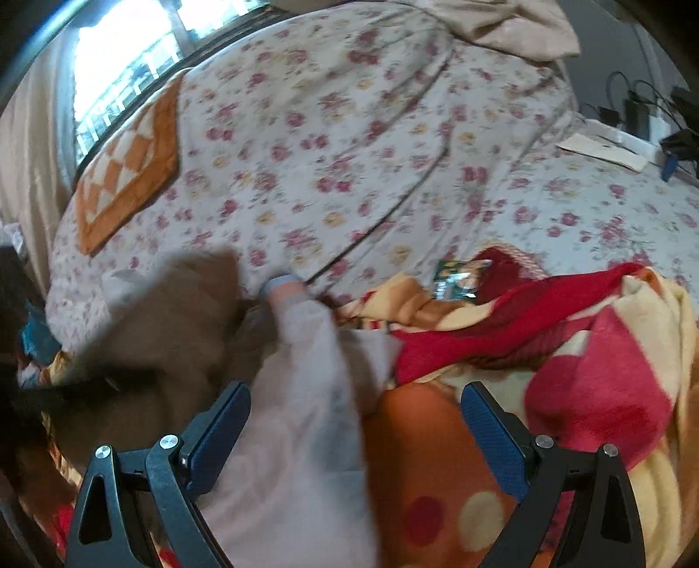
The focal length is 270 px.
Between the spot at 361,379 and the spot at 404,303, the one closer to the camera is the spot at 361,379.
The depth of the spot at 243,271 is 0.37 m.
Of the spot at 527,380 and the spot at 316,207, the more remote from the camera is the spot at 316,207.
The z-distance from the camera to the spot at 369,425 is 0.21 m.
The vector from the spot at 369,425 to the spot at 361,379 has a length of 0.04 m.
The estimated distance from the spot at 316,207 to the spot at 180,216 is 0.25 m.
In camera coordinates, the spot at 180,216 has a depth of 0.38 m.
